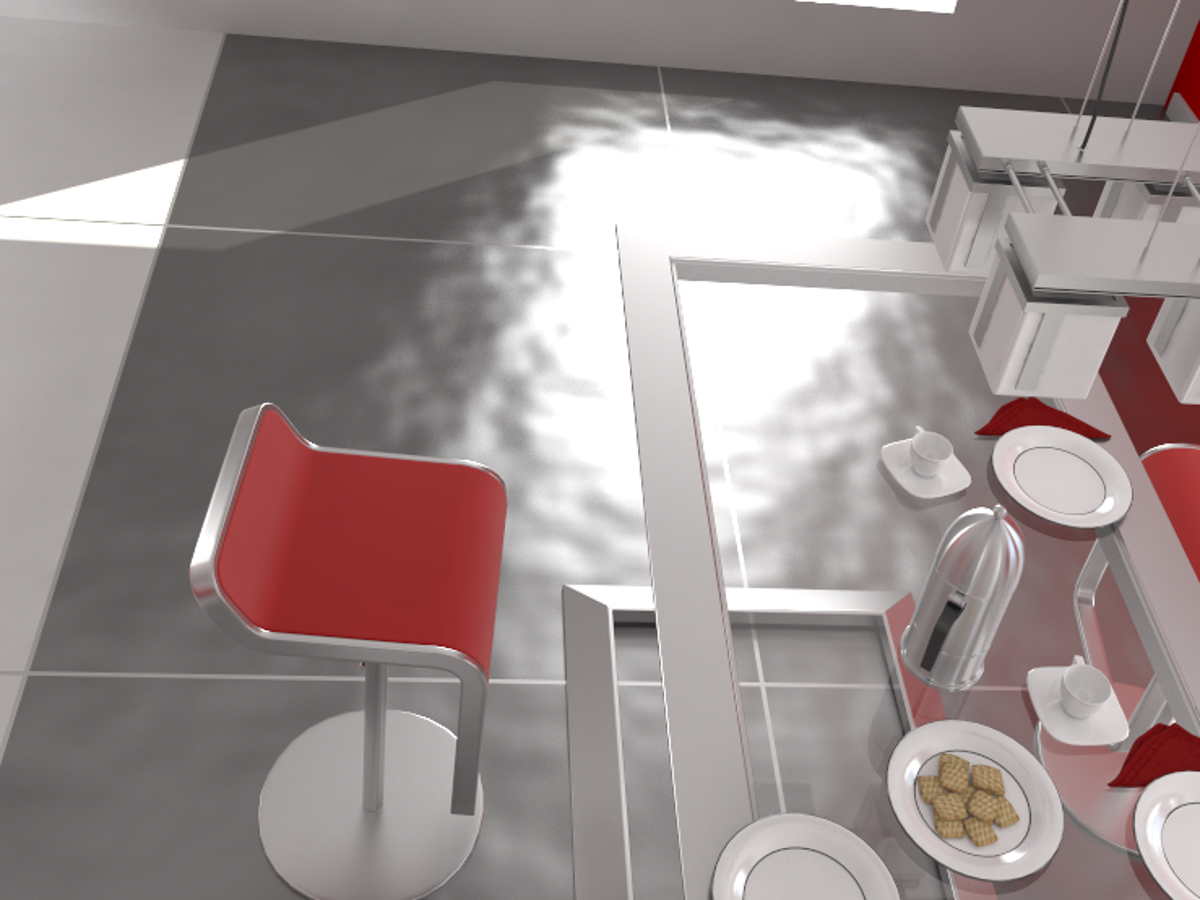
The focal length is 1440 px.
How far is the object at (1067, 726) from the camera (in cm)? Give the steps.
Endpoints: (1026, 680), (1127, 736)
Real size ≈ 14.9 cm
Apparent size = √((1127 − 1026)² + (736 − 680)²) = 115 px
Distance = focal length × real size / apparent size = 1440 × 14.9 / 115 = 186.6 cm
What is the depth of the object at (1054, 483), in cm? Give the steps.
Endpoints: (993, 454), (1131, 500)
Real size ≈ 22.3 cm
Apparent size = √((1131 − 993)² + (500 − 454)²) = 145 px
Distance = focal length × real size / apparent size = 1440 × 22.3 / 145 = 221.5 cm
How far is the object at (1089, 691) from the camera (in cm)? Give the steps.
Endpoints: (1099, 670), (1067, 713)
Real size ≈ 6.9 cm
Apparent size = √((1099 − 1067)² + (713 − 670)²) = 54 px
Distance = focal length × real size / apparent size = 1440 × 6.9 / 54 = 184.0 cm
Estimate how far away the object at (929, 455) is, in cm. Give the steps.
Endpoints: (922, 427), (922, 477)
Real size ≈ 7.5 cm
Apparent size = 477 − 427 = 50 px
Distance = focal length × real size / apparent size = 1440 × 7.5 / 50 = 216.0 cm
